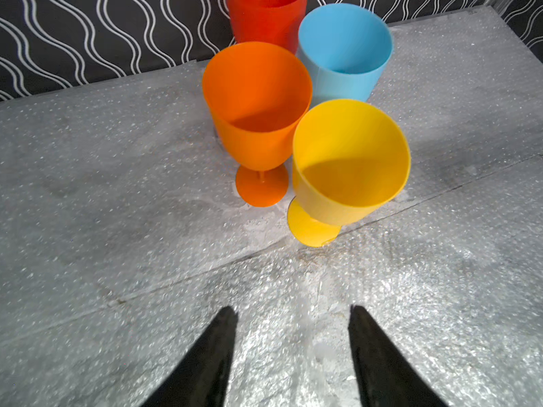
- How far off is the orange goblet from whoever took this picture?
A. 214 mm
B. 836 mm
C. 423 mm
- A
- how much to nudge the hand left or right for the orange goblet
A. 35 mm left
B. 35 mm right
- A
